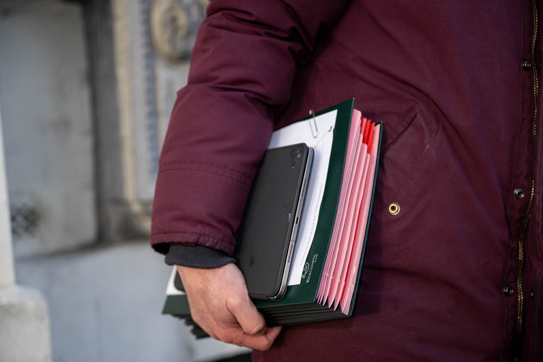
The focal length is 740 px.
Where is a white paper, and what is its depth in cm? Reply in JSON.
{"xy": [315, 179], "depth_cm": 120.3}
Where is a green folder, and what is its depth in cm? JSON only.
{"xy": [315, 260], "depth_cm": 112.9}
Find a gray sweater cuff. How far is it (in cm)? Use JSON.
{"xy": [196, 256], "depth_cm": 117.0}
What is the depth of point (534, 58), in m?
1.165
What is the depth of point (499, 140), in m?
1.168
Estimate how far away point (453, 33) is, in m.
1.158
